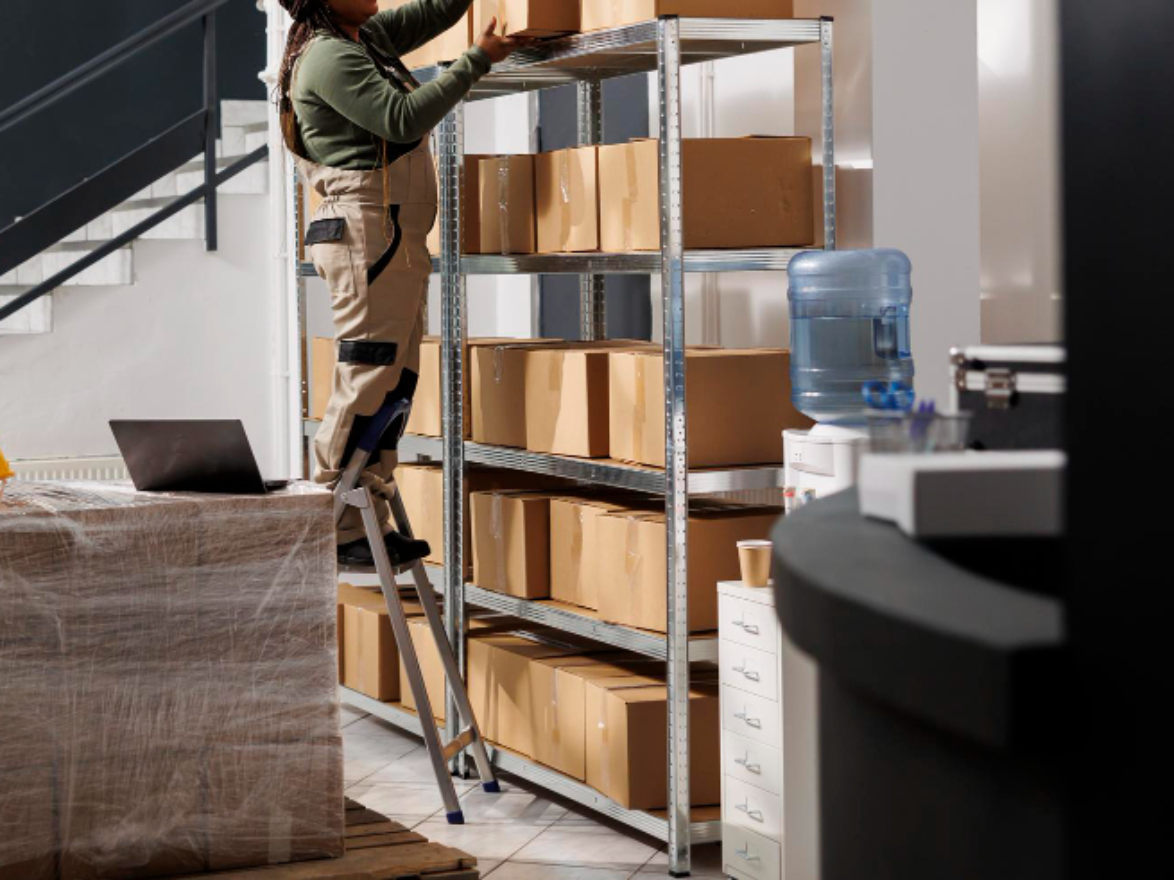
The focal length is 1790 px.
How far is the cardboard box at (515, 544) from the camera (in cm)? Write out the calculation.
Edge pixels: (510, 491), (510, 595)
Physical size ≈ 28.3 cm
Size in pixels = 595 - 491 = 104 px
Distance = focal length · physical size / size in pixels = 1790 · 28.3 / 104 = 487.1 cm
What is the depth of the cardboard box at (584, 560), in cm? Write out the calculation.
Edge pixels: (593, 498), (593, 609)
Physical size ≈ 28.9 cm
Size in pixels = 609 - 498 = 111 px
Distance = focal length · physical size / size in pixels = 1790 · 28.9 / 111 = 466.0 cm
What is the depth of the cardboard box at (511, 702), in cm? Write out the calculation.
Edge pixels: (526, 634), (527, 756)
Physical size ≈ 33.0 cm
Size in pixels = √((527 - 526)² + (756 - 634)²) = 122 px
Distance = focal length · physical size / size in pixels = 1790 · 33.0 / 122 = 484.2 cm
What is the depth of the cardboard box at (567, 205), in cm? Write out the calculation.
Edge pixels: (566, 148), (568, 252)
Physical size ≈ 27.3 cm
Size in pixels = √((568 - 566)² + (252 - 148)²) = 104 px
Distance = focal length · physical size / size in pixels = 1790 · 27.3 / 104 = 469.9 cm
